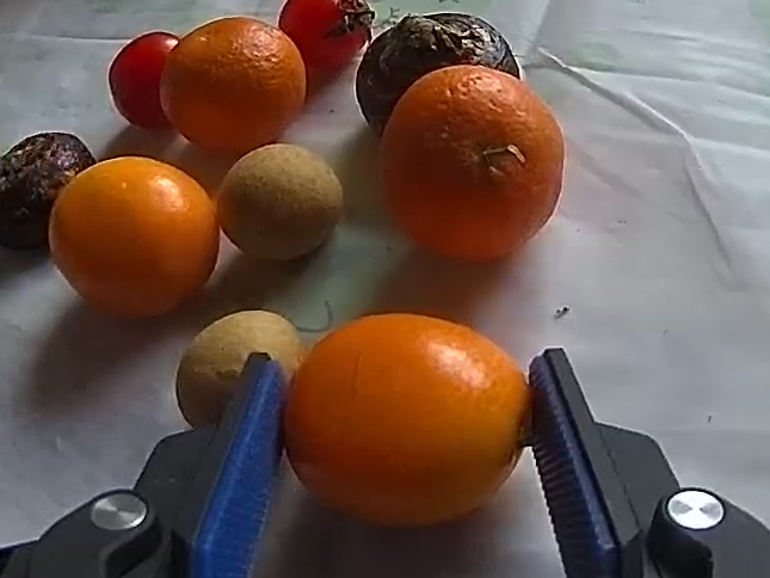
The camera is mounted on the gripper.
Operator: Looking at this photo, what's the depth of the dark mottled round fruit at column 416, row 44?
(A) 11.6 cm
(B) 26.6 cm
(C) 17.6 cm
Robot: C
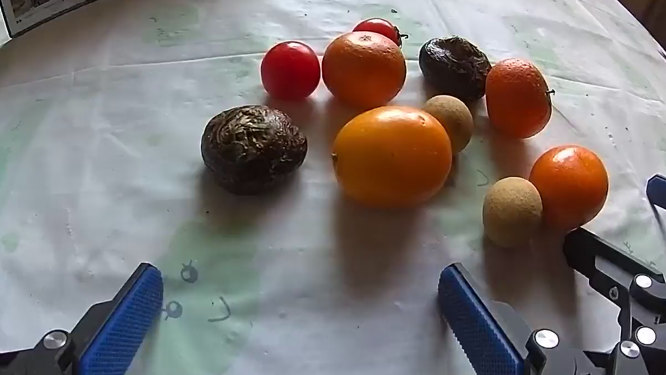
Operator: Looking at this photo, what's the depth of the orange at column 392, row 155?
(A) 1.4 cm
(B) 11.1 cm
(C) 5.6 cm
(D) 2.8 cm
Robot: B
